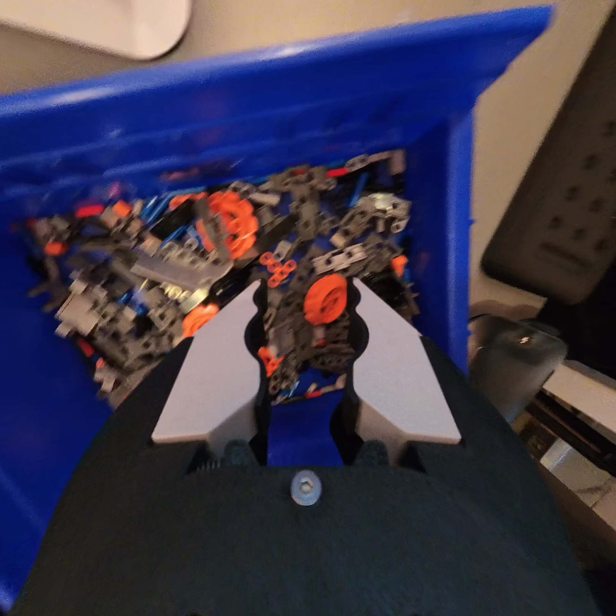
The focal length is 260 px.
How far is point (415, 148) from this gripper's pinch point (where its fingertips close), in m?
0.114

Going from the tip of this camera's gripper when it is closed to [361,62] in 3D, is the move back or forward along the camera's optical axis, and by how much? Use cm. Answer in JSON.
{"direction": "back", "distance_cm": 6.6}

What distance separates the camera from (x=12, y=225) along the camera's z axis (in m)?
0.163

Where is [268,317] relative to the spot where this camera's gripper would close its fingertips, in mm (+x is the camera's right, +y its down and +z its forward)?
(-30, 22, 40)

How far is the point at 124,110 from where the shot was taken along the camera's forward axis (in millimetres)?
84

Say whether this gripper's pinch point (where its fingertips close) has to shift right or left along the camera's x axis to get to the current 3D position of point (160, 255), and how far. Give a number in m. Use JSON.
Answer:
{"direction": "left", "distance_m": 0.099}

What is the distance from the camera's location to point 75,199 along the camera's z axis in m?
0.148

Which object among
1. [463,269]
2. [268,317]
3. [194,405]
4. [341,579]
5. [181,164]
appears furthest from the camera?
[268,317]

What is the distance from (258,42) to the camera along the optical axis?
6.17 inches

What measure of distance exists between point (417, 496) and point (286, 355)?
6.30 inches

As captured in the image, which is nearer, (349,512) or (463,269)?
(349,512)

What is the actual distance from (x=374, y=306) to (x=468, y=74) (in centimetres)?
10.2

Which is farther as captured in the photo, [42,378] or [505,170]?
[505,170]

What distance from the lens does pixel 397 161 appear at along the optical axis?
0.177 metres

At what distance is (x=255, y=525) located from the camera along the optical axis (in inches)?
1.75

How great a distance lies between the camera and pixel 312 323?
195 mm

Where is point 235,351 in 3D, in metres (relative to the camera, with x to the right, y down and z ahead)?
(-0.024, 0.015, 0.086)

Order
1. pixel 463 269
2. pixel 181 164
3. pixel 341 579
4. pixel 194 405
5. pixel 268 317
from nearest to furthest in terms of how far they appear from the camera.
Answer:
pixel 341 579 → pixel 194 405 → pixel 181 164 → pixel 463 269 → pixel 268 317

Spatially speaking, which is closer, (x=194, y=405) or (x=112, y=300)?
(x=194, y=405)

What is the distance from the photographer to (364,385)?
0.074 meters

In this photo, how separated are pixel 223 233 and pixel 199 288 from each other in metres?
0.039

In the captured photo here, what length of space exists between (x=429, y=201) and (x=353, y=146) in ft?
0.195

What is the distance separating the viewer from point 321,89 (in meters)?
0.096

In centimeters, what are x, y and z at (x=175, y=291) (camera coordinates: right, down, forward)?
(-9.5, -1.2, 18.5)

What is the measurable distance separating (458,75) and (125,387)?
27.3 centimetres

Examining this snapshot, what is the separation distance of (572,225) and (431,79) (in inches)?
7.00

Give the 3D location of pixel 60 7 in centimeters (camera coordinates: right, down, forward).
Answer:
(-13.3, -16.2, 13.9)
